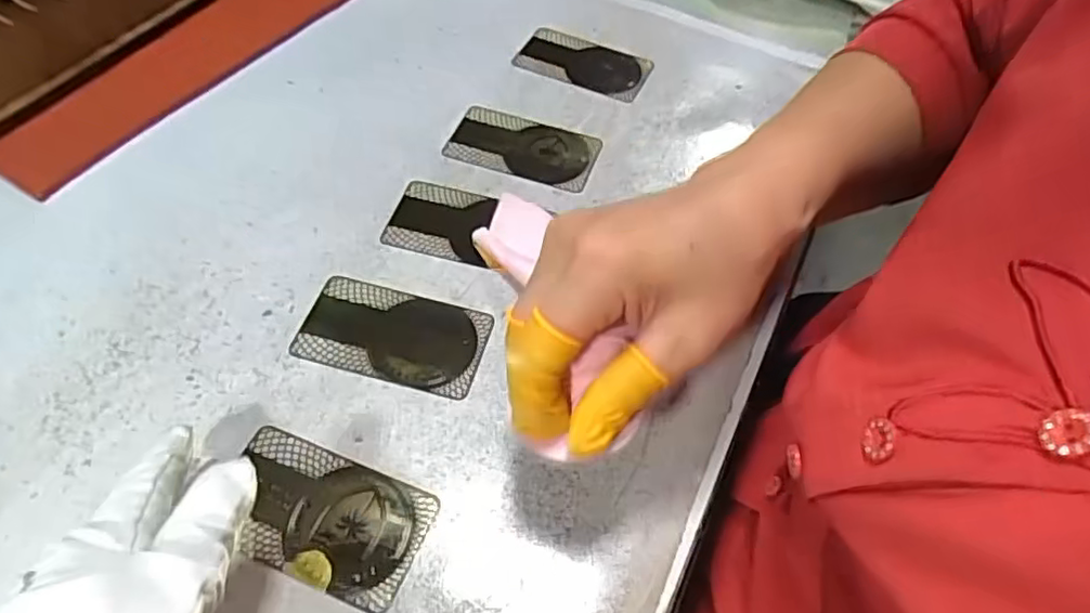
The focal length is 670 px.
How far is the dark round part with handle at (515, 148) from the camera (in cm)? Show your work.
Edges: (456, 129), (589, 166)
Real span ≈ 8.1 cm
Span in the image = √((589 − 456)² + (166 − 129)²) = 138 px
Depth = focal length × real span / span in the image = 670 × 8.1 / 138 = 39.3 cm
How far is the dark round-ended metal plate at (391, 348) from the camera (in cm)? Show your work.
Edges: (308, 315), (473, 358)
Real span ≈ 8.1 cm
Span in the image = √((473 − 308)² + (358 − 315)²) = 171 px
Depth = focal length × real span / span in the image = 670 × 8.1 / 171 = 31.7 cm
